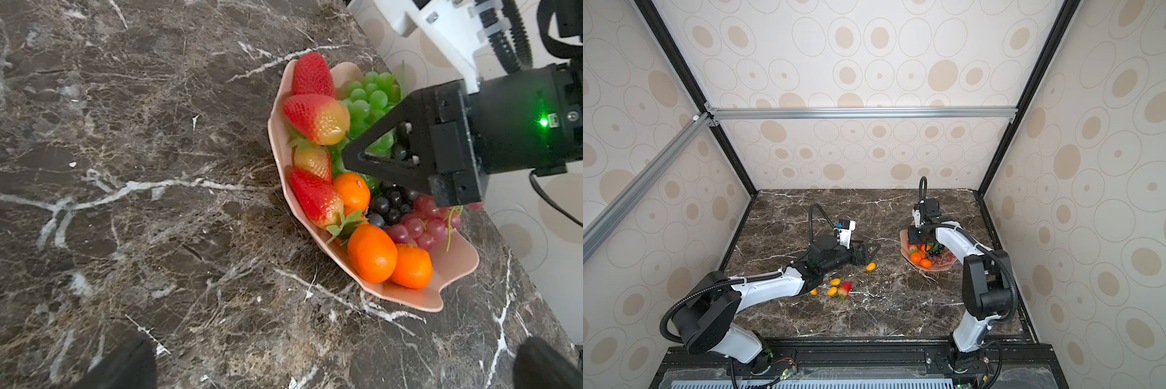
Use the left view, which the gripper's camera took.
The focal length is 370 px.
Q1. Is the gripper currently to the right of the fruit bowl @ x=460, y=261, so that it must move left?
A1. no

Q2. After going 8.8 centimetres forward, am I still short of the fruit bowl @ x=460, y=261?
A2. yes

